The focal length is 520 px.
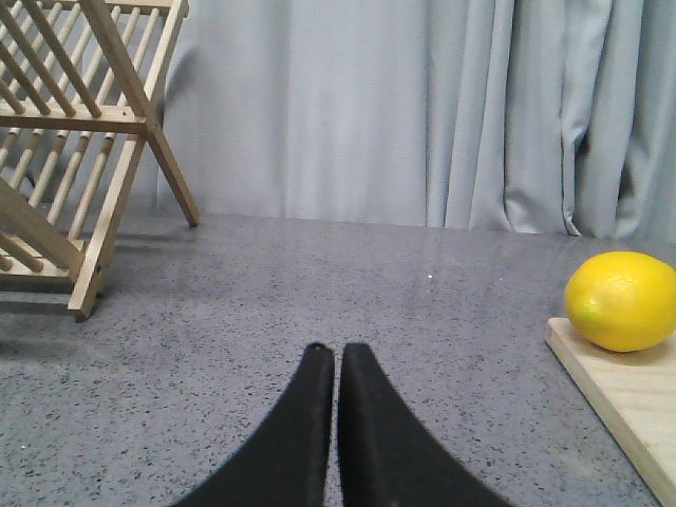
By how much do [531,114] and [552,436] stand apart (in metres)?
0.476

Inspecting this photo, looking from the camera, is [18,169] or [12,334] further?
[18,169]

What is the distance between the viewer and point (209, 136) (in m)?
0.696

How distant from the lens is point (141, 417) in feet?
0.951

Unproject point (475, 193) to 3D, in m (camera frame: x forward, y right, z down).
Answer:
(0.702, 0.185, -0.052)

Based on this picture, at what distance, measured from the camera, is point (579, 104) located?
647mm

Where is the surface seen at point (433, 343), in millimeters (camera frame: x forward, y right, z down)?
(388, 71, 83)

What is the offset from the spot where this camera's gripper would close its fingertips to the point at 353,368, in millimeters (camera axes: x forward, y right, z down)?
(-17, 3, -7)

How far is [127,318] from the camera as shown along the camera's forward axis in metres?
0.405

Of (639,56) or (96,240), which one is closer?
(96,240)

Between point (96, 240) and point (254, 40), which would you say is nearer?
point (96, 240)

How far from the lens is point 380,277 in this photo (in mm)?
521

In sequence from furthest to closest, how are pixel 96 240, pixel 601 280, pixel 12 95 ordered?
1. pixel 12 95
2. pixel 96 240
3. pixel 601 280

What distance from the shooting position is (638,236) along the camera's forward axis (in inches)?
27.99

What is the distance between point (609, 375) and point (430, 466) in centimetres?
30.0

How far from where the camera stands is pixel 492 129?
671mm

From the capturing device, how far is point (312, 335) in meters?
0.392

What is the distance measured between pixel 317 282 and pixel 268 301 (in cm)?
6.4

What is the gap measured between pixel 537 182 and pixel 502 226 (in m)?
0.074

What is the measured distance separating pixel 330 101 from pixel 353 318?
373 mm

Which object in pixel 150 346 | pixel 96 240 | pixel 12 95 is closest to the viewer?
pixel 150 346

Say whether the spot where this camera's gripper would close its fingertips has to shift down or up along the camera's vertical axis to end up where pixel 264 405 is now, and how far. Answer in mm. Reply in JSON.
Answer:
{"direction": "down", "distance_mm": 68}

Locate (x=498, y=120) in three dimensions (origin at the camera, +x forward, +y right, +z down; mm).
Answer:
(669, 204, -142)

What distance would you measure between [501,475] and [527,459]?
0.070ft

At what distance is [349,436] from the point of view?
9.2cm

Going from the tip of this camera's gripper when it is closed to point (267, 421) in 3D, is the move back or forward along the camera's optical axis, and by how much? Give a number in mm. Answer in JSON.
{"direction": "back", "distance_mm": 35}

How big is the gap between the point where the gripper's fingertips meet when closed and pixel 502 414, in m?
0.227
